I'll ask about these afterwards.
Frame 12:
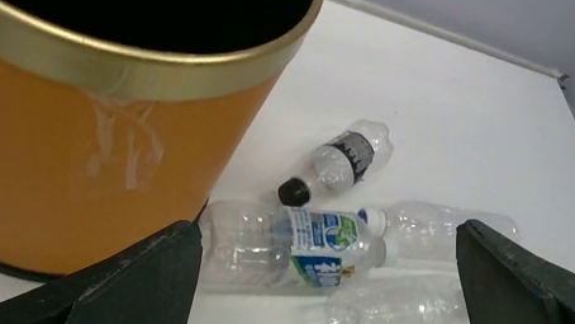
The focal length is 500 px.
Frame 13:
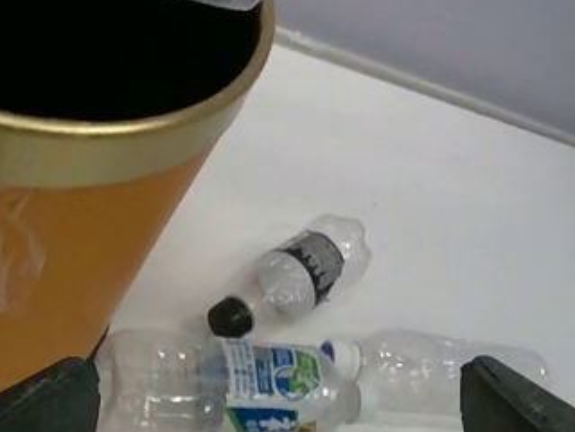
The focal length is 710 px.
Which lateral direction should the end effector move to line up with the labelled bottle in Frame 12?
Right.
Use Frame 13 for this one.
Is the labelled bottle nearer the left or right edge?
Right.
